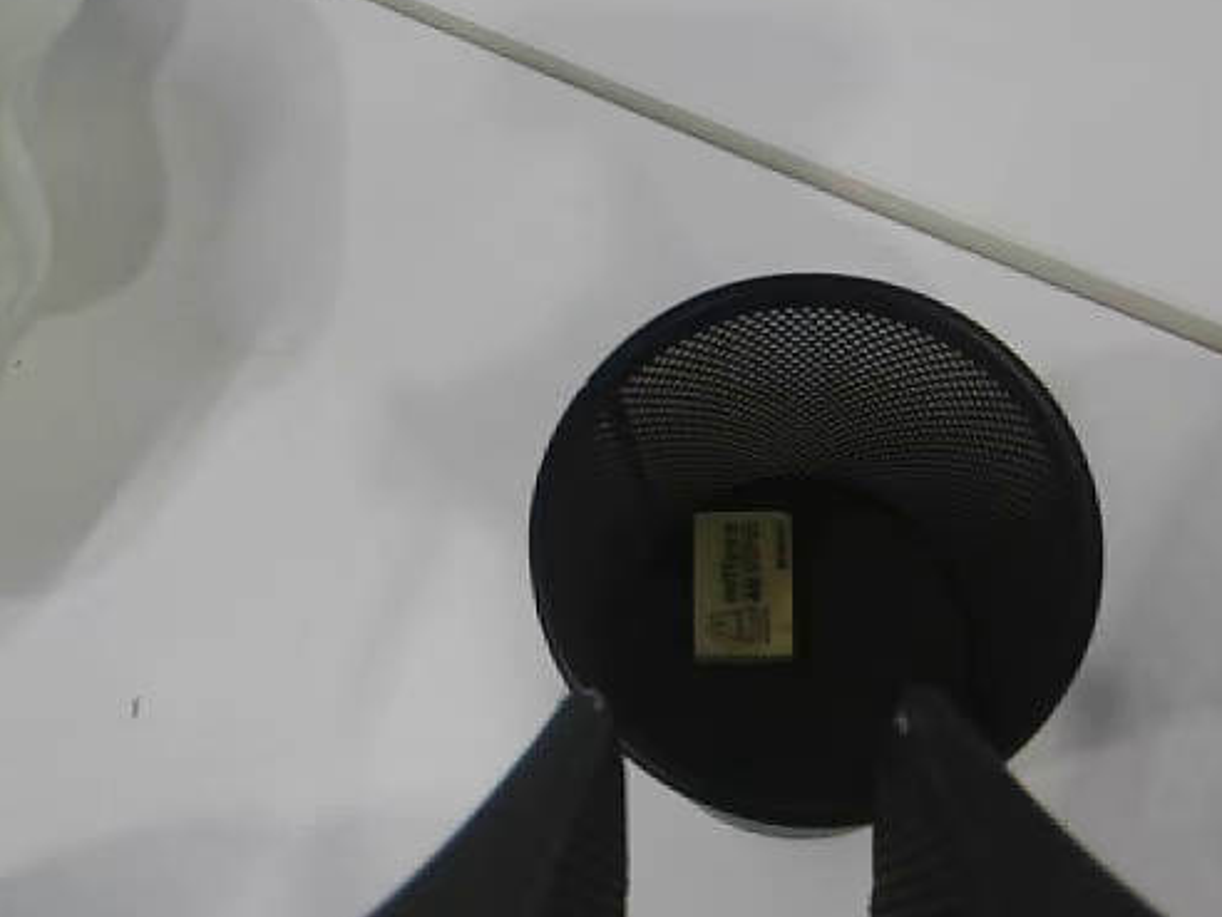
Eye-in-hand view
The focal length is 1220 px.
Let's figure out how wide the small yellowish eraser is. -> ~2.1 cm
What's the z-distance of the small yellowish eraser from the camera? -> ~26.3 cm
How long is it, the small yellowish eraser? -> ~3.3 cm
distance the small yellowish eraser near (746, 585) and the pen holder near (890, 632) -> ~3.4 cm
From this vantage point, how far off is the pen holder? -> ~26.9 cm
